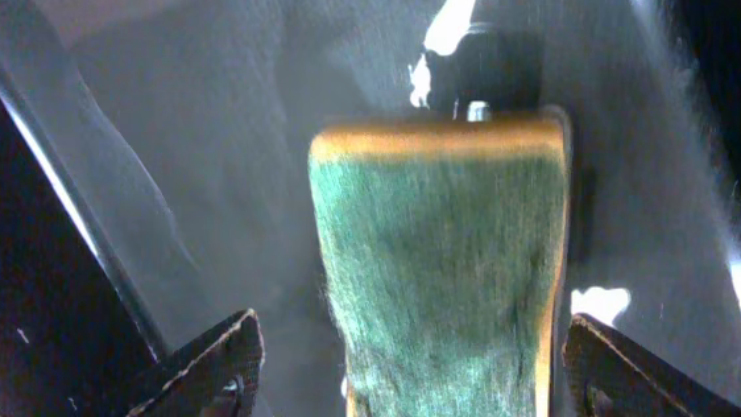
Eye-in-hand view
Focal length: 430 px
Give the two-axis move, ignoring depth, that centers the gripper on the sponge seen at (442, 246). Shift 0.7 cm to the right and 1.9 cm up.
